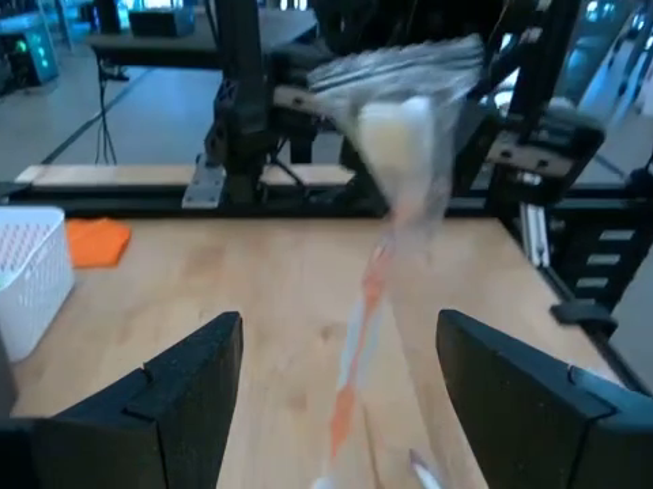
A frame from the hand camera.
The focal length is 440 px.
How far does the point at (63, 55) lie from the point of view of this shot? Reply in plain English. The camera's distance to the point at (63, 55) comes out to 4.65 m.
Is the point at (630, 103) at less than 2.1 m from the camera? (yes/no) No.
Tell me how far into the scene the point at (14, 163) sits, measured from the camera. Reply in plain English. The depth of the point at (14, 163) is 2.63 m.
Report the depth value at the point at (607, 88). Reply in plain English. Along the camera's viewing axis, the point at (607, 88) is 3.89 m out.
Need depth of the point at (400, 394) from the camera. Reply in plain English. From the viewpoint of this photo, the point at (400, 394) is 0.38 m away.
